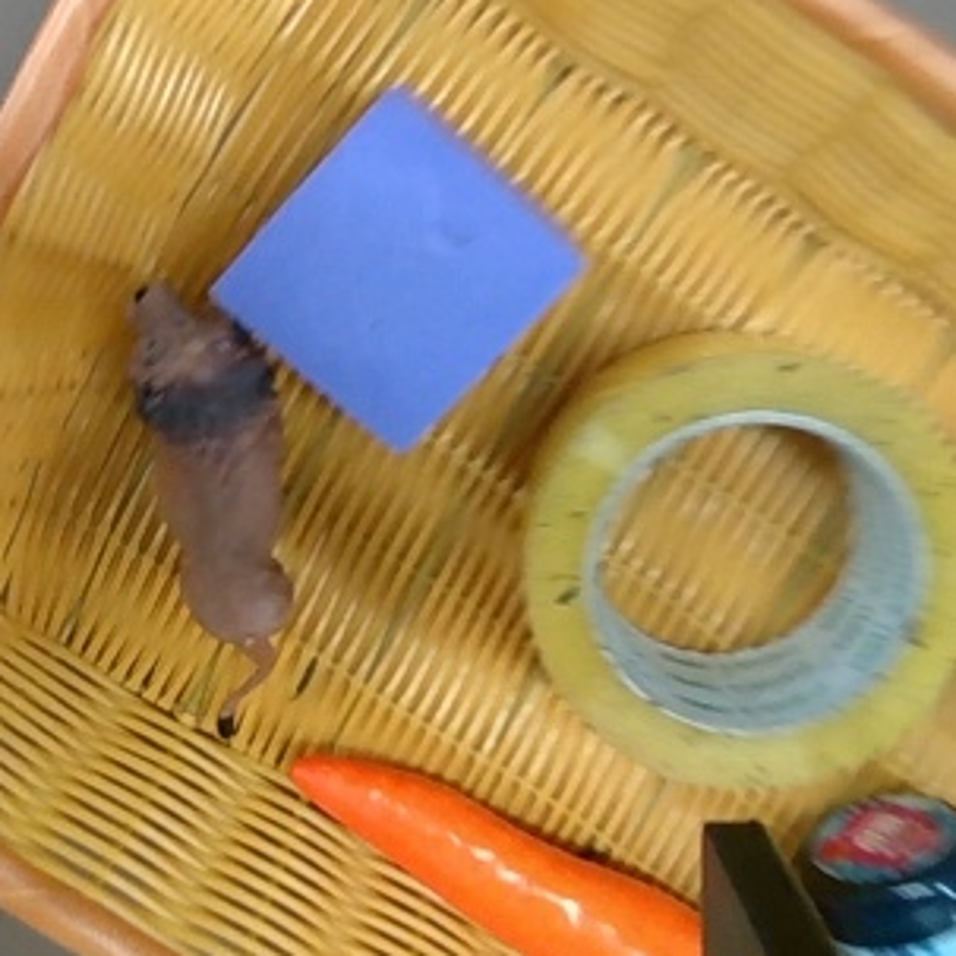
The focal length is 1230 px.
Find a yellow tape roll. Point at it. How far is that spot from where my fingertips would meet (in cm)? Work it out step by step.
Where the fingertips would meet: pixel (346, 844), depth ≈ 16.4 cm
Yellow tape roll: pixel (793, 708), depth ≈ 30.9 cm
Forward = object depth - fingertip depth = 30.9 - 16.4 = 14.5 cm
Right of the fingertips ≈ 10.4 cm
Down from the fingertips ≈ 1.9 cm
Total distance = √(forward² + right² + down²) = √(14.5² + 10.4² + 1.9²) = 17.9 cm
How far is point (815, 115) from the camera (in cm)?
29.0
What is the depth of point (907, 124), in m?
0.276
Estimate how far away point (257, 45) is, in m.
0.319
